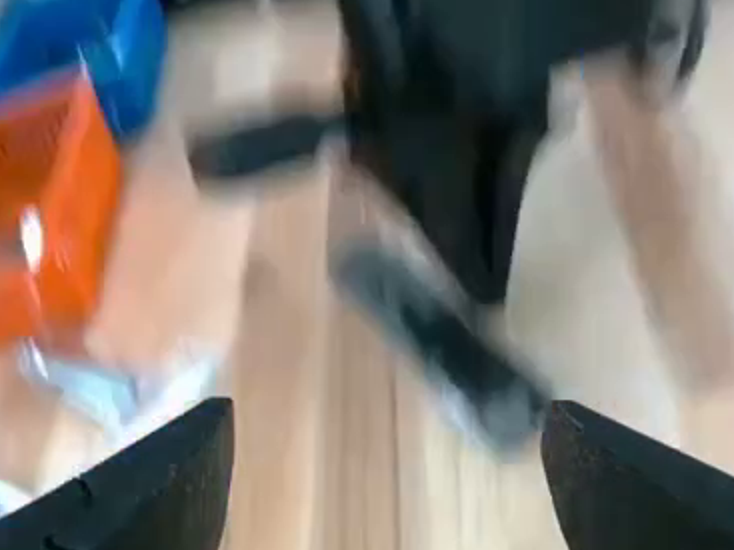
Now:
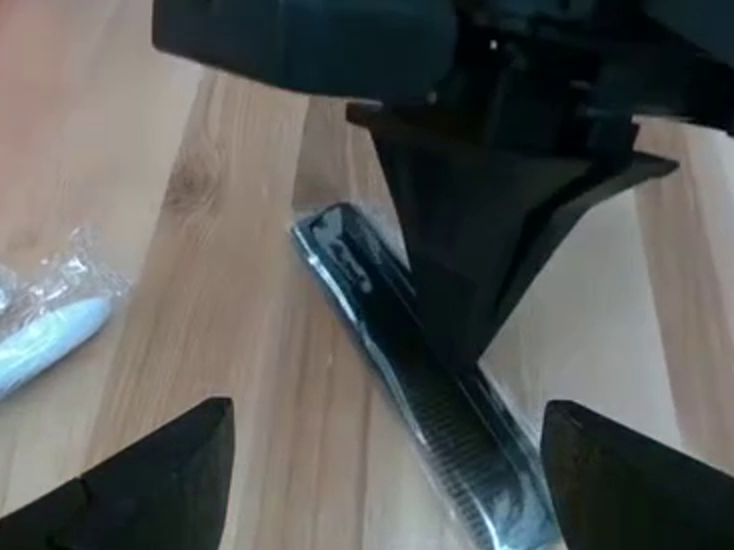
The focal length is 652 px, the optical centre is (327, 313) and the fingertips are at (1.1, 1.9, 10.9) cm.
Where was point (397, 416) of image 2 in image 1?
[420, 378]
